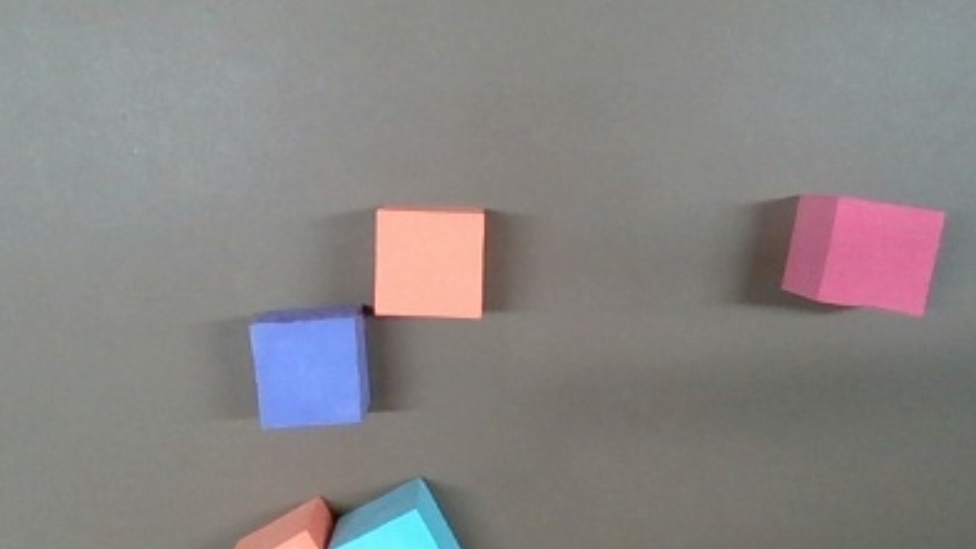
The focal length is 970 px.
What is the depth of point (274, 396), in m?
0.554
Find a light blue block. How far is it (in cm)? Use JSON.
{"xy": [393, 547], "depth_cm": 56.3}
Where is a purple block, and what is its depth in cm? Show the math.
Position in the image: (311, 356)
Opposite edges: (306, 311), (314, 425)
Size in the image = sqrt((314 - 306)^2 + (425 - 311)^2) = 114 px
Real size ≈ 6.6 cm
Distance = focal length * real size / size in the image = 970 * 6.6 / 114 = 56.2 cm
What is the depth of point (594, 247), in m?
0.596
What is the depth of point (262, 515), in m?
0.625
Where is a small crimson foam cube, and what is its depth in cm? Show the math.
Position in the image: (858, 254)
Opposite edges: (855, 307), (871, 202)
Size in the image = sqrt((871 - 855)^2 + (307 - 202)^2) = 106 px
Real size ≈ 5.9 cm
Distance = focal length * real size / size in the image = 970 * 5.9 / 106 = 54.0 cm
